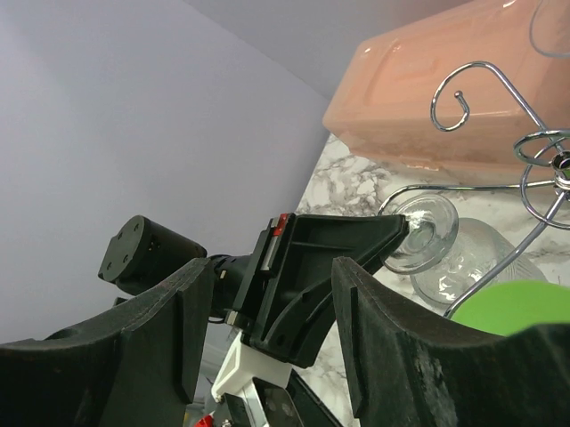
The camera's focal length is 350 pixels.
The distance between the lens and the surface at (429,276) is 23.2 cm.
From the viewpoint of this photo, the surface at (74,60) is 81.2 cm away.
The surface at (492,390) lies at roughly 3.9 cm from the camera.
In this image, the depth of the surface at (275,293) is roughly 24.0 cm.
